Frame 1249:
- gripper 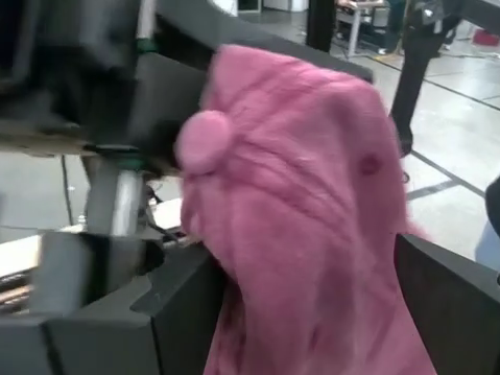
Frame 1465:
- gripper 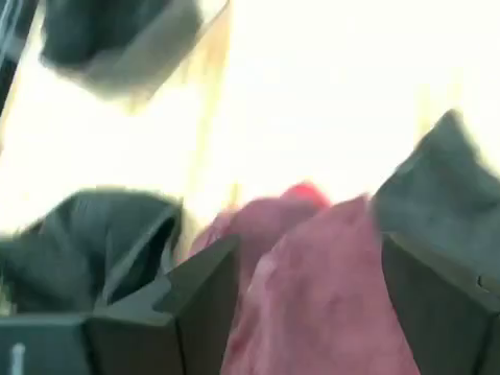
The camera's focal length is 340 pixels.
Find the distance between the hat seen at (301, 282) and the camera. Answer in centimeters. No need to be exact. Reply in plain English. It's 26 centimeters away.
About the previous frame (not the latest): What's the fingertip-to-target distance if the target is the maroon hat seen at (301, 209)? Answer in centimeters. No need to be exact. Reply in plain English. It measures 2 centimeters.
